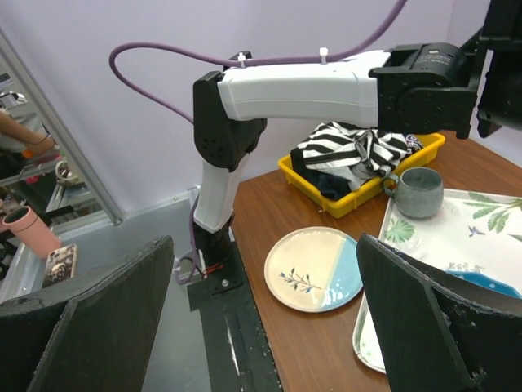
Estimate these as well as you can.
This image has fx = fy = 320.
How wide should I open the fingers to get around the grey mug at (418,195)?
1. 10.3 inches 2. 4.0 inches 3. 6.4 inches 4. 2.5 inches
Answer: 2
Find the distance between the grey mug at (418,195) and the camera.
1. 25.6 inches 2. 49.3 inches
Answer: 1
